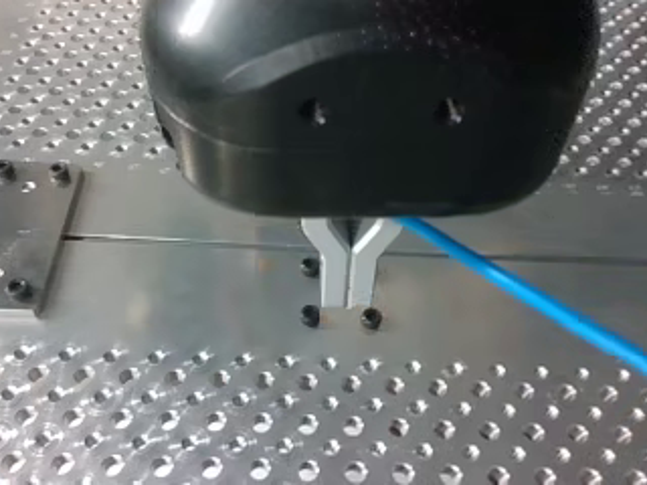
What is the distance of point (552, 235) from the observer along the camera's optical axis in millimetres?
351

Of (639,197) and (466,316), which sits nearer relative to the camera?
(466,316)

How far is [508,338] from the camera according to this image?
0.304m

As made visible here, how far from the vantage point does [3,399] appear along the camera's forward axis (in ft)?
0.854

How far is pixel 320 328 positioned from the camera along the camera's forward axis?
298 mm

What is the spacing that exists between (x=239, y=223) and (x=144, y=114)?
110mm

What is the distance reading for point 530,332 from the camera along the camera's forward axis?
1.010 ft

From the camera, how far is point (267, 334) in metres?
0.293

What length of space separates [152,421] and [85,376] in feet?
0.125

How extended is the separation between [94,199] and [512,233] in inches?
9.22

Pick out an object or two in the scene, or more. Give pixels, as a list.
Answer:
- blue cable (552, 308)

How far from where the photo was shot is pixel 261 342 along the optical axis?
29.0 cm

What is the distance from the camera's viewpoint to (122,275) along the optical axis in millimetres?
307

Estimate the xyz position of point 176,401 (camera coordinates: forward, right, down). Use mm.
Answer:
(267, -65, 70)

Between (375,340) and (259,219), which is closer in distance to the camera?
(375,340)

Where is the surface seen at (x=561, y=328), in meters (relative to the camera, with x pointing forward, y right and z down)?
(0.311, 0.119, 0.043)

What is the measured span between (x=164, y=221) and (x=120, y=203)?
28 mm

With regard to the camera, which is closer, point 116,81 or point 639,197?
point 639,197
